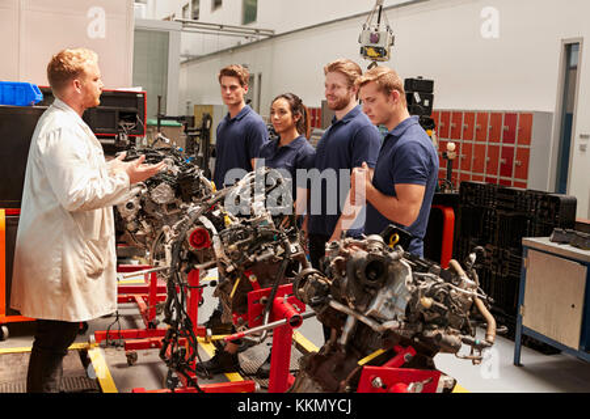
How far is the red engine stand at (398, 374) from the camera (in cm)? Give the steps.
Edges: (360, 373), (441, 374)
Physical span: about 24.3 cm
Apparent span = sqrt((441 - 360)^2 + (374 - 373)^2) = 81 px
Focal length: about 620 px
Depth = focal length * physical span / apparent span = 620 * 24.3 / 81 = 186.0 cm
